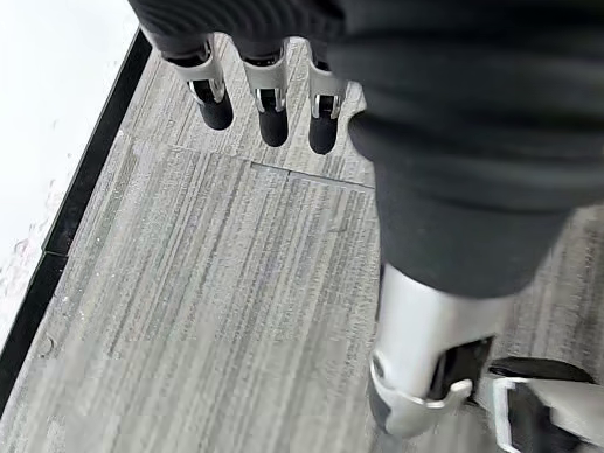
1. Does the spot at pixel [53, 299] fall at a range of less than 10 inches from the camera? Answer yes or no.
no
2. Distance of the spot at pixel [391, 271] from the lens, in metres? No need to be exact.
About 0.09 metres from the camera.
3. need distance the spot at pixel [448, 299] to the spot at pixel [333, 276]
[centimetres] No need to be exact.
That's roughly 49 centimetres.
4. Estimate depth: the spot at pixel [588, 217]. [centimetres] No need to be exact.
Roughly 49 centimetres from the viewpoint.
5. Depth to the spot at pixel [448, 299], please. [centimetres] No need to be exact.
8 centimetres or so.
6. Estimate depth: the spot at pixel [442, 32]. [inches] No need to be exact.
Estimated at 2 inches.
